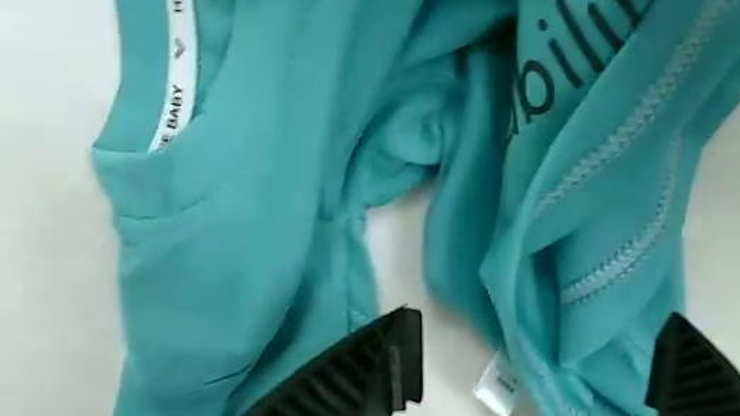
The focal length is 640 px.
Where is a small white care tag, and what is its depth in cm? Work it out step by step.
Position in the image: (495, 388)
Endpoints: (482, 375), (520, 397)
Size in pixels = √((520 − 482)² + (397 − 375)²) = 44 px
Real size ≈ 1.4 cm
Depth = focal length × real size ÷ size in pixels = 640 × 1.4 ÷ 44 = 20.4 cm
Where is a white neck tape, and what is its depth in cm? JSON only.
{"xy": [177, 26], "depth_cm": 19.6}
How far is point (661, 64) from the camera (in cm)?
14.0
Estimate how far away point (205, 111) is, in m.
0.199
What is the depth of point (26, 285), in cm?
22.3
